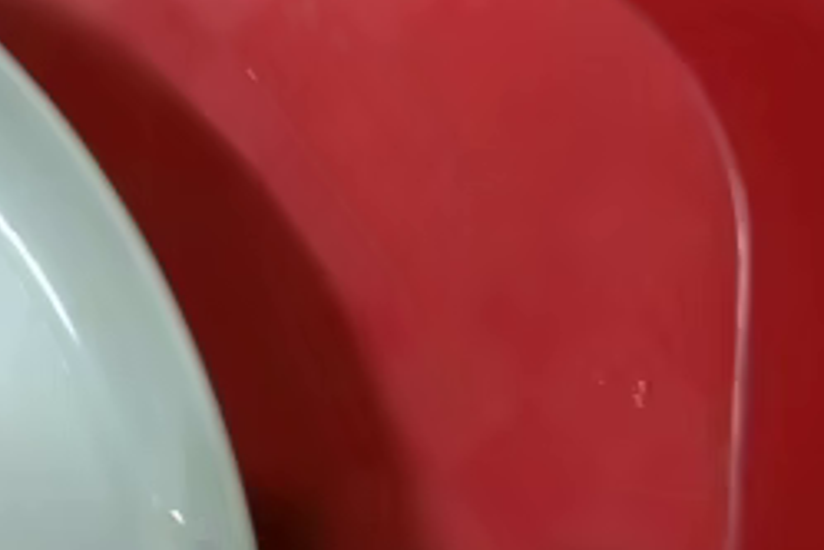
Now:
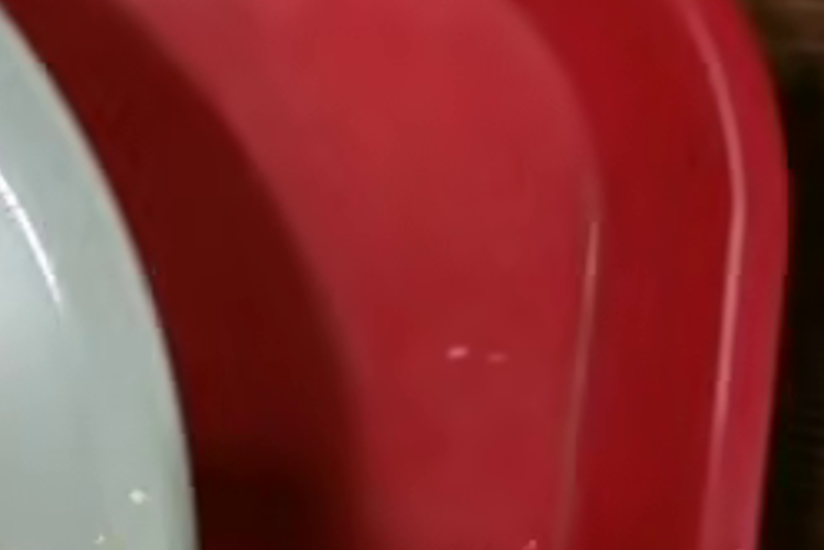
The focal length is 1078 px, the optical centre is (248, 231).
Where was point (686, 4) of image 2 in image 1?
out of view
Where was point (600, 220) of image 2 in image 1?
[747, 233]
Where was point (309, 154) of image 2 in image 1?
[427, 176]
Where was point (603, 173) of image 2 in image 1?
[748, 184]
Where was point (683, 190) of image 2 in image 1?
out of view
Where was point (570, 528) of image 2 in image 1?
out of view
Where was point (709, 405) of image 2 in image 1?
out of view
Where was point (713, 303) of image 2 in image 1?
out of view
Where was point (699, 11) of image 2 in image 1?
out of view
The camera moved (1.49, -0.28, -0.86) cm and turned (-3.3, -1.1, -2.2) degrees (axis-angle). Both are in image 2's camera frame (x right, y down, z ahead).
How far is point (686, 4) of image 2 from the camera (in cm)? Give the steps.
Same point in image 1: out of view, so can't triangulate
Depth by eye ≈ 10.1 cm
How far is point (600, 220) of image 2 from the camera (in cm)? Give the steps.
Same point in image 1: (747, 233)
Lens distortion: small
With the camera's turn undone = (747, 233) rotated by (3.3, 1.1, 2.2) degrees = (774, 190)
Disparity in x = 774 − 600 = 174 px
Pixels from centre = 774 − 248 = 526 px
Depth = (focal length × move right − pixels from centre × move ahead) ÷ disparity = (1078 × 1.49 − 526 × (-0.86)) ÷ 174 = (1606.22 − (-452.36)) ÷ 174 = 2058.58 ÷ 174 = 11.8 cm
